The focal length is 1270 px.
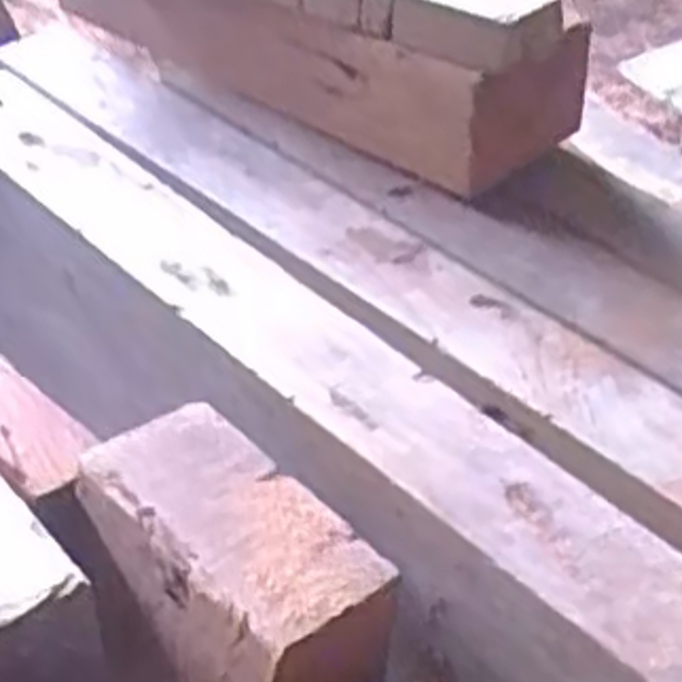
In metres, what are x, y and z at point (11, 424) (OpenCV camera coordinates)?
(-0.130, 0.034, 0.509)

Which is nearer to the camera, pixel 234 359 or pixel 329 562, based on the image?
pixel 329 562

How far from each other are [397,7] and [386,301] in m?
0.126

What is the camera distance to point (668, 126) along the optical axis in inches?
61.14

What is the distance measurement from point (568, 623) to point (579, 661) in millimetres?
15

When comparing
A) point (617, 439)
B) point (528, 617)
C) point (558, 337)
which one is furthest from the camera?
point (558, 337)

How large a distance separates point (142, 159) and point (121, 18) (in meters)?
0.124

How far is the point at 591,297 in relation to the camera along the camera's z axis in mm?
540

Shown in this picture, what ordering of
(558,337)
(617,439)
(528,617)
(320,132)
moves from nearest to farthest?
1. (528,617)
2. (617,439)
3. (558,337)
4. (320,132)

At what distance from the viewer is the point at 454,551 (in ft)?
1.414

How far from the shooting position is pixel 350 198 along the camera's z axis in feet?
1.923

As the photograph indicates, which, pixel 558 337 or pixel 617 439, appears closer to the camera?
pixel 617 439

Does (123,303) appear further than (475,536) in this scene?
Yes

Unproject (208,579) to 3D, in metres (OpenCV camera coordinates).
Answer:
(-0.045, 0.080, 0.425)

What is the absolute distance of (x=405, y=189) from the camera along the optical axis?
0.592 meters

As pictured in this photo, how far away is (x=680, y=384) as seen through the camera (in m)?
0.491

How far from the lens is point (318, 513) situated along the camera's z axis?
448mm

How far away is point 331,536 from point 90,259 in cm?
20.0

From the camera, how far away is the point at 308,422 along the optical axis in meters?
0.479

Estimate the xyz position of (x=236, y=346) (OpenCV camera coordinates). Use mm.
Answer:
(-41, 2, 502)

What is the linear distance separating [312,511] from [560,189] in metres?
0.225

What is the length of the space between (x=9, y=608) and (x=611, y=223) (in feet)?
1.074

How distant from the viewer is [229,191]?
0.587m
